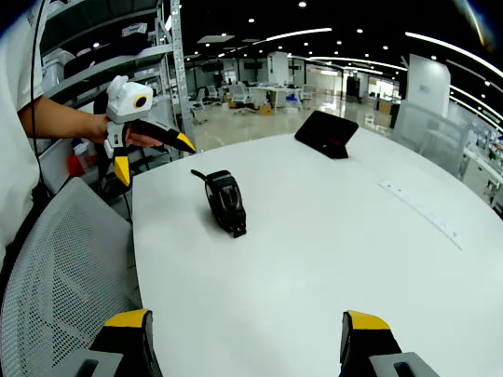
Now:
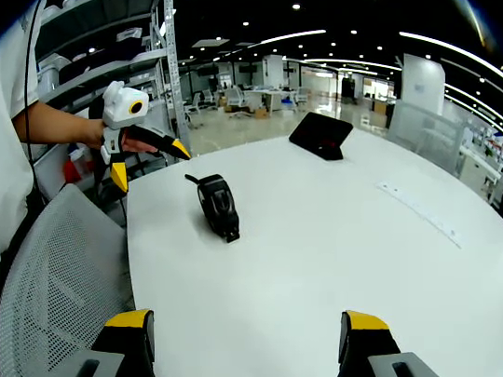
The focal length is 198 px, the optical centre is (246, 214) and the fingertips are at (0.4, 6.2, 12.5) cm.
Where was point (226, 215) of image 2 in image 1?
[234, 211]
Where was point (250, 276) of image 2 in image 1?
[255, 272]
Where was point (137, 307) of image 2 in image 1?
[142, 300]
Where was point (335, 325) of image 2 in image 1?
[337, 325]
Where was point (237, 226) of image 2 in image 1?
[244, 222]
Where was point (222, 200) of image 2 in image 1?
[230, 196]
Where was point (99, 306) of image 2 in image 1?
[105, 300]
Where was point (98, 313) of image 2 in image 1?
[104, 306]
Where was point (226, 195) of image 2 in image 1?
[234, 191]
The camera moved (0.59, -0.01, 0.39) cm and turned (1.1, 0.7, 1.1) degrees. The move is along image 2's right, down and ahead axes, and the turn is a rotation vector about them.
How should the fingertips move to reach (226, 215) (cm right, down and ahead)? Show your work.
Match in image 1: (234, 211)
Lens distortion: small
With the camera's turn undone = (234, 211) rotated by (-1.1, -0.7, -1.1) degrees = (232, 215)
Parallax in x = 232 - 226 = 6 px, too small to triangulate
Depth ≈ 30.7 cm
Right of the camera = (x - centre x) * depth / focal length = (226 - 246) * 30.7 / 198 = -3.1 cm
Down from the camera = (y - centre y) * depth / focal length = (215 - 214) * 30.7 / 198 = 0.2 cm
From the fingertips = (right, down, depth) - fingertips = (-3.1, 0.2, 30.7) - (0.4, 6.2, 12.5) = (-3.5, -6.0, 18.2) cm
Between the fingers? no
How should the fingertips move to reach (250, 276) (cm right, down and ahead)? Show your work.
Match in image 1: (255, 272)
Lens distortion: small
With the camera's turn undone = (255, 272) rotated by (-1.1, -0.7, -1.1) degrees = (254, 276)
Parallax in x = 254 - 250 = 4 px, too small to triangulate
Depth ≈ 25.9 cm
Right of the camera ≈ 0.4 cm
Down from the camera ≈ 8.3 cm
From the fingertips = (right, down, depth) - fingertips = (0.4, 8.3, 25.9) - (0.4, 6.2, 12.5) = (0.0, 2.1, 13.4) cm
Between the fingers? no
